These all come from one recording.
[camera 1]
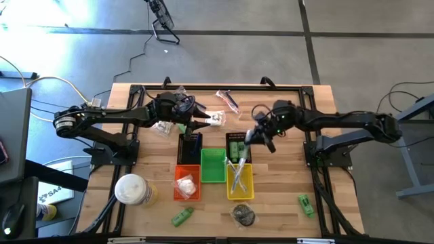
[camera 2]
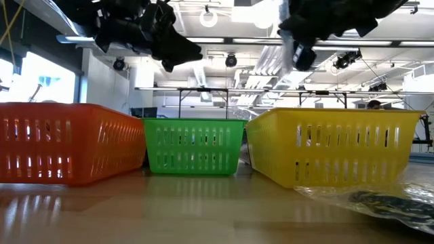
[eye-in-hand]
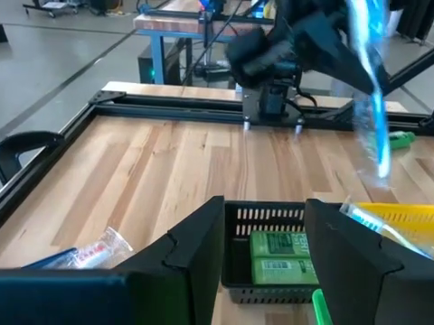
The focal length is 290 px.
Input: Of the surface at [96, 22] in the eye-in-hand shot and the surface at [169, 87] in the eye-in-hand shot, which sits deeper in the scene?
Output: The surface at [96, 22] in the eye-in-hand shot.
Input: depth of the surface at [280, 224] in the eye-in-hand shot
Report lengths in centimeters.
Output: Approx. 35.5 cm.
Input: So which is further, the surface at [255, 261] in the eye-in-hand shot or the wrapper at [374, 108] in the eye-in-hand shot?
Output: The surface at [255, 261] in the eye-in-hand shot.
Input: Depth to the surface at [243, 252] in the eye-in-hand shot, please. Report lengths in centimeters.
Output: Approx. 34.8 cm.
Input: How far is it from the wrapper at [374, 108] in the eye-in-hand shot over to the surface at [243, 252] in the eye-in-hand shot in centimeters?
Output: Approx. 21.8 cm.
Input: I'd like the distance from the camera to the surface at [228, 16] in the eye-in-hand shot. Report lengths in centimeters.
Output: Approx. 159.1 cm.
